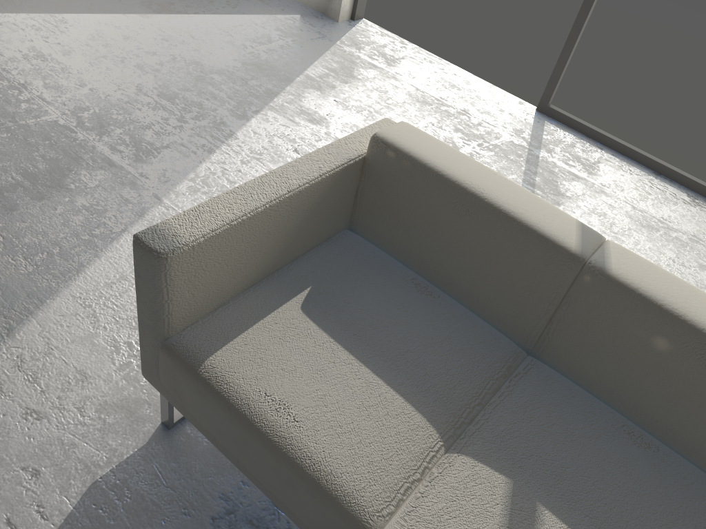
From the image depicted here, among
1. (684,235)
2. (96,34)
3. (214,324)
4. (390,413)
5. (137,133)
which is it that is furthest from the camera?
(96,34)

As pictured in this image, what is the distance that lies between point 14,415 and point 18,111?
1380 millimetres

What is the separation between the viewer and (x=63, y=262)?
72.4 inches

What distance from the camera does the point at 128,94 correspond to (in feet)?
8.49

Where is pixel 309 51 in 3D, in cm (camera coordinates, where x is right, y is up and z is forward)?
(-23, 113, 322)

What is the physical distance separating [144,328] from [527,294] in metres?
0.83

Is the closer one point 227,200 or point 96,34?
point 227,200

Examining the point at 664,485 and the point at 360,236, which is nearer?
the point at 664,485

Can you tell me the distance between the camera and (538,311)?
1.36m

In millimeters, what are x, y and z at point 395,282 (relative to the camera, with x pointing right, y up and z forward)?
(103, -43, 1489)

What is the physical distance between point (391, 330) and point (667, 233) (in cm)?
177

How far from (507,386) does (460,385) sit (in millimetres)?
117

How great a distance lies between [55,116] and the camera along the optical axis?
2.37m

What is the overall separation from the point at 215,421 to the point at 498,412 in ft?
1.90

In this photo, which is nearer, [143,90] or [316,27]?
[143,90]

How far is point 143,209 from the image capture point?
81.8 inches

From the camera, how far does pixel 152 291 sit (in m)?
1.18

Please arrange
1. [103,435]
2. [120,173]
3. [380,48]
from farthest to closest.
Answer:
[380,48] > [120,173] > [103,435]

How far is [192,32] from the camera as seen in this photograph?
3121 millimetres

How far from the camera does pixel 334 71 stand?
3.11 m

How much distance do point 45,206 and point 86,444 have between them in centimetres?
91

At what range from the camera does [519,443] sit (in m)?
1.22

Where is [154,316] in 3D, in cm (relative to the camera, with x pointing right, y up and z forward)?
(-40, -10, 122)
